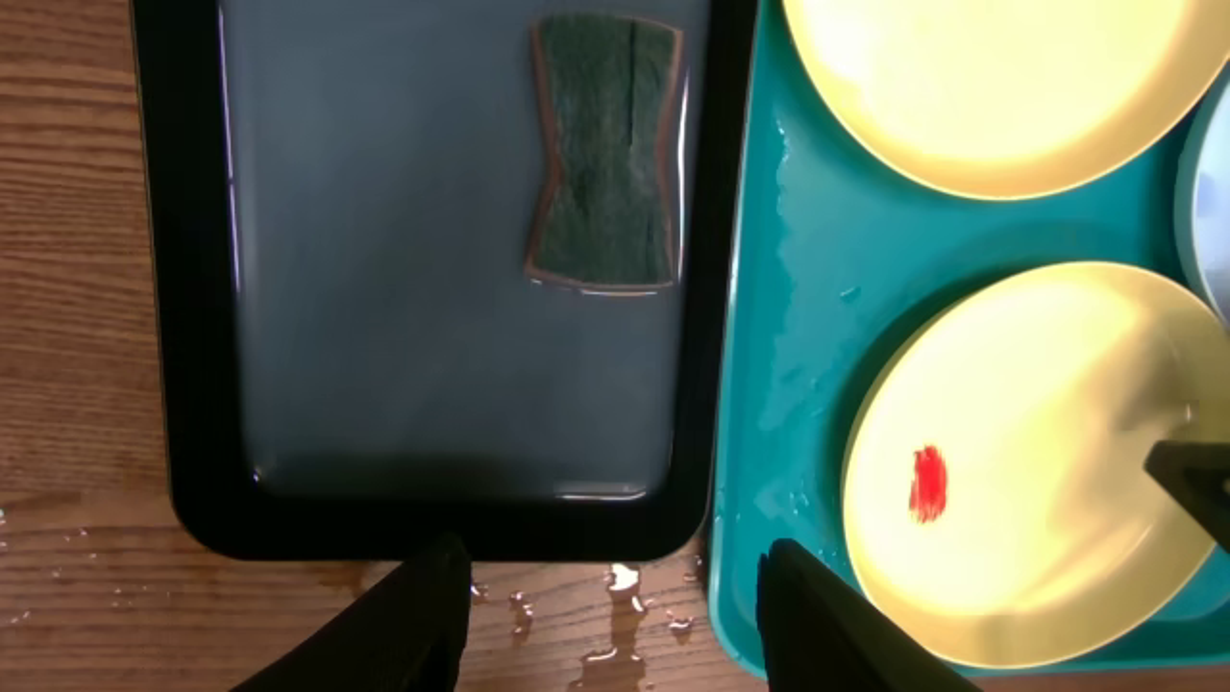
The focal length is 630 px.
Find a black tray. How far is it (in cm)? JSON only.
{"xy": [177, 289], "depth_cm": 20.2}
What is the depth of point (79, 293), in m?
0.23
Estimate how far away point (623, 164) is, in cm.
21.6
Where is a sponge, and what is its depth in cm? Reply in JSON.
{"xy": [606, 156], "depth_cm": 21.5}
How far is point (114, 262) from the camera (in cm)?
22.9
